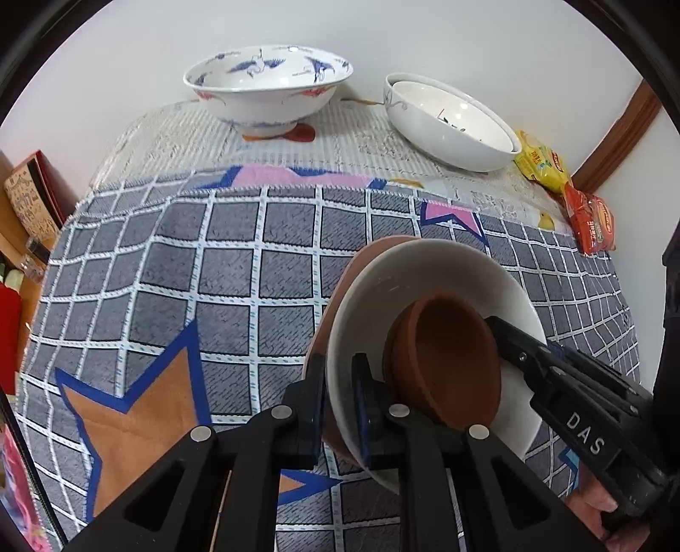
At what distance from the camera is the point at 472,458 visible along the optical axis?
5.3 cm

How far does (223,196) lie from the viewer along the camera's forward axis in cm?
18.3

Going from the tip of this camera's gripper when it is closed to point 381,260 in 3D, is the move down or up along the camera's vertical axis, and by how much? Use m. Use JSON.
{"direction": "up", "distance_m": 0.049}

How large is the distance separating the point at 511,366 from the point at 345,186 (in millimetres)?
181

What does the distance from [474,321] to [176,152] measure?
0.316 metres

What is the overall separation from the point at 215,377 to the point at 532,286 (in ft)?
0.990

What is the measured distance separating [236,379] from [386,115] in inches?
14.84

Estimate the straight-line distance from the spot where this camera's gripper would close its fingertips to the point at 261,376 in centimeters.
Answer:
5.1

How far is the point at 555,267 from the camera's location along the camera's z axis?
246mm

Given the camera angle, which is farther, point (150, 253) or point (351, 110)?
point (351, 110)

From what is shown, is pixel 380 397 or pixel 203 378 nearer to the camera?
pixel 380 397

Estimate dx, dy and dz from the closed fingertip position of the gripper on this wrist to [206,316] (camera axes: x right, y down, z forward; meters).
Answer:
(-0.083, -0.021, 0.024)

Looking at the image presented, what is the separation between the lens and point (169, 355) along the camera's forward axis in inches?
5.23

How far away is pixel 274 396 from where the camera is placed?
145 mm

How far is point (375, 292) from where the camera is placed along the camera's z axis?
0.114m

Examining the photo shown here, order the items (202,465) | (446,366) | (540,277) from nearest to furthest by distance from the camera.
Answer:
(202,465) < (446,366) < (540,277)

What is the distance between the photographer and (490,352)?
0.387ft

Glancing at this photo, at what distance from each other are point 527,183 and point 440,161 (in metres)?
0.201

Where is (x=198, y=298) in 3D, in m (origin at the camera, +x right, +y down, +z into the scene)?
(-0.091, 0.002, 0.156)

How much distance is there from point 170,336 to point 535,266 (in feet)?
1.162

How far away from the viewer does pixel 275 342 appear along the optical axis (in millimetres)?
162

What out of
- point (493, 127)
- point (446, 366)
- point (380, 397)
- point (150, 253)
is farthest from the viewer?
point (493, 127)

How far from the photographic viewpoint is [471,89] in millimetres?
293

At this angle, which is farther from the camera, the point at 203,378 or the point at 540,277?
the point at 540,277

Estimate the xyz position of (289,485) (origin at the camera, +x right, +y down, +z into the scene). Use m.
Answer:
(-0.027, 0.110, 0.120)

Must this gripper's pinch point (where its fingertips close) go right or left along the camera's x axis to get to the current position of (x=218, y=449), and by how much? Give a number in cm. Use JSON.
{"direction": "left", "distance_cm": 3.4}

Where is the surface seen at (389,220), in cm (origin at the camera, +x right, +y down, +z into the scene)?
(4.5, -6.3, 21.0)
